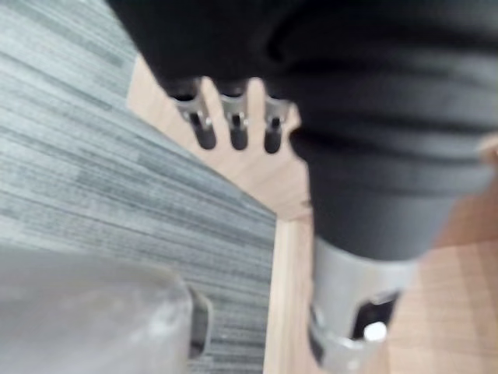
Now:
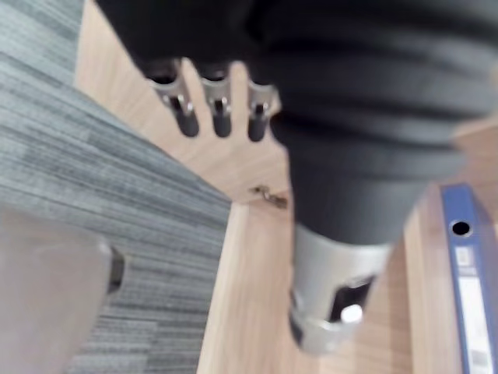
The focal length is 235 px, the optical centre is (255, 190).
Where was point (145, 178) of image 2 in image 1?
[192, 196]
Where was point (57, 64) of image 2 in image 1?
[108, 89]
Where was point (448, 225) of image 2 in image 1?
out of view
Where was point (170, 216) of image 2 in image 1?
[218, 235]
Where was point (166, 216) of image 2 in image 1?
[215, 235]
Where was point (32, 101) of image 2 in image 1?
[84, 124]
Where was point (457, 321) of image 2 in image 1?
out of view
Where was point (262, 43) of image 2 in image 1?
on the gripper
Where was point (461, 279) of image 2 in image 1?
out of view
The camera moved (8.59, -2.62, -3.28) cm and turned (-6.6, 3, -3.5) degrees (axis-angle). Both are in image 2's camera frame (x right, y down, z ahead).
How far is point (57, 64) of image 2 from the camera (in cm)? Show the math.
In image 1: (108, 89)
Lens distortion: small
With the camera's turn undone = (108, 89) rotated by (6.6, -3, 3.5) degrees = (88, 40)
Shift in x = 88 - 57 = 31 px
Pixels from centre = 88 - 255 = -167 px
Depth = (focal length * move right - pixels from centre * move ahead) / shift = (235 * 8.59 - (-167) * (-3.28)) / 31 = (2018.65 - 547.76) / 31 = 1470.89 / 31 = 47.4 cm
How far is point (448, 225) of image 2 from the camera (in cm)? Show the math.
In image 1: out of view, so can't triangulate
Depth by eye: about 37.1 cm
